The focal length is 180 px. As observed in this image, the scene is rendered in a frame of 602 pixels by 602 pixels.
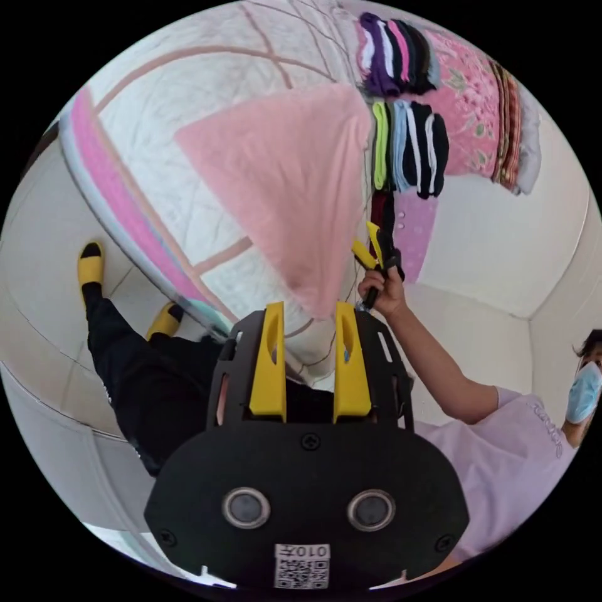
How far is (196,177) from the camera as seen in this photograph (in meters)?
0.11

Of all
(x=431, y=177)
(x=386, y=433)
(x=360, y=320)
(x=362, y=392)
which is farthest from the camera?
(x=431, y=177)

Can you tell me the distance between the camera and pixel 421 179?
0.46 meters

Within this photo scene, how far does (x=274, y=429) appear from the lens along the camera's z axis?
0.164 feet

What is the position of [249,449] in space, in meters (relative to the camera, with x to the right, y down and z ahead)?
(-0.017, 0.045, 0.044)

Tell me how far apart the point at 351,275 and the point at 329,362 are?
26.6 centimetres

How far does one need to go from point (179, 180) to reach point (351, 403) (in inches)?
7.68

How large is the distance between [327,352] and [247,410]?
417 mm

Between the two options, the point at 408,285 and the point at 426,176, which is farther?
the point at 408,285

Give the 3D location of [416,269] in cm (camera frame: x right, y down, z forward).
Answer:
(123.0, -41.7, 166.6)

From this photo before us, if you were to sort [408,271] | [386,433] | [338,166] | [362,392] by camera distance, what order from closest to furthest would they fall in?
[386,433] < [362,392] < [338,166] < [408,271]

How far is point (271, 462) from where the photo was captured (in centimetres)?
4.1

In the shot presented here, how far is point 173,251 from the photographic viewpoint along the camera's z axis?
159 mm

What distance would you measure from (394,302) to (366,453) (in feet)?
1.22

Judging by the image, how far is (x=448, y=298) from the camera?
5.268 feet

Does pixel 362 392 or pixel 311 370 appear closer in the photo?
pixel 362 392

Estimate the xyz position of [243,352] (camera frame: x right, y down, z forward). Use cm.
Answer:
(-3.0, 2.2, 8.4)

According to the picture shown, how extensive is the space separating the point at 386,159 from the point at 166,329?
4.012 feet

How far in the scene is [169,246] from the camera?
6.08 inches

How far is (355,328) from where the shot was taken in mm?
99

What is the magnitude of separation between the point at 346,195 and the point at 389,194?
0.50 m

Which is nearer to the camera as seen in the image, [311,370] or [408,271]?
[311,370]

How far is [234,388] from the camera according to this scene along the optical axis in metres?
0.07
